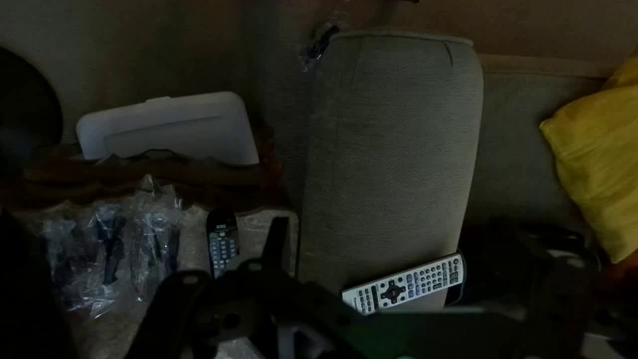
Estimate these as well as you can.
pixel [85, 194] distance from lens (inches):
24.5
greater camera distance (pixel [420, 323], pixel [292, 122]):
pixel [292, 122]
camera depth of pixel [595, 38] (inches):
42.2
estimated depth of pixel [569, 24] (inches):
40.8
est. distance pixel [85, 194] to pixel [420, 323] (inches):
26.8
camera depth of pixel [467, 215] (inches):
34.5
pixel [494, 44] observed depth (inches):
39.4
